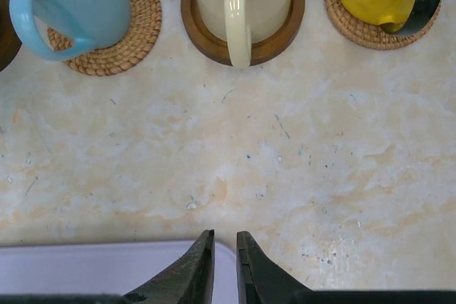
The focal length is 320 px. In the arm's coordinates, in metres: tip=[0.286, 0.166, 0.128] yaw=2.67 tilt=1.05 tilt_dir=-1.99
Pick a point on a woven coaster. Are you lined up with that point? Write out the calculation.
Woven coaster: pixel (110, 60)
Spot straight below the gripper: (239, 244)
Gap right in the image ~ -0.115 m
Gap up in the image ~ 0.161 m
Image right, in the arm's axes = (cos(yaw), sin(yaw)) = (cos(2.67), sin(2.67)) = (-0.891, 0.454)
Image up, in the arm's axes = (-sin(yaw), cos(yaw)) = (-0.454, -0.891)
Move = gap right * image right + gap up * image up = -0.115 * (-0.891, 0.454) + 0.161 * (-0.454, -0.891) = (0.029, -0.196) m
Target = tip + move = (0.286, 0.166) + (0.029, -0.196) = (0.315, -0.030) m
Length of the move = sqrt(0.029**2 + (-0.196)**2) = 0.198 m
Lined up (within 0.02 m)? 0.198 >= 0.02, so no
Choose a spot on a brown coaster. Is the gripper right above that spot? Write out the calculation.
Brown coaster: pixel (211, 46)
Spot straight below the gripper: (239, 244)
Gap right in the image ~ -0.022 m
Gap up in the image ~ 0.167 m
Image right, in the arm's axes = (cos(yaw), sin(yaw)) = (cos(2.67), sin(2.67)) = (-0.891, 0.454)
Image up, in the arm's axes = (-sin(yaw), cos(yaw)) = (-0.454, -0.891)
Move = gap right * image right + gap up * image up = -0.022 * (-0.891, 0.454) + 0.167 * (-0.454, -0.891) = (-0.056, -0.159) m
Target = tip + move = (0.286, 0.166) + (-0.056, -0.159) = (0.230, 0.007) m
Length of the move = sqrt((-0.056)**2 + (-0.159)**2) = 0.169 m
Lined up (within 0.02 m)? 0.169 >= 0.02, so no
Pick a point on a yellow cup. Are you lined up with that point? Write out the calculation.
Yellow cup: pixel (397, 16)
Spot straight below the gripper: (239, 244)
Gap right in the image ~ 0.127 m
Gap up in the image ~ 0.177 m
Image right, in the arm's axes = (cos(yaw), sin(yaw)) = (cos(2.67), sin(2.67)) = (-0.891, 0.454)
Image up, in the arm's axes = (-sin(yaw), cos(yaw)) = (-0.454, -0.891)
Move = gap right * image right + gap up * image up = 0.127 * (-0.891, 0.454) + 0.177 * (-0.454, -0.891) = (-0.194, -0.100) m
Target = tip + move = (0.286, 0.166) + (-0.194, -0.100) = (0.092, 0.066) m
Length of the move = sqrt((-0.194)**2 + (-0.100)**2) = 0.218 m
Lined up (within 0.02 m)? 0.218 >= 0.02, so no
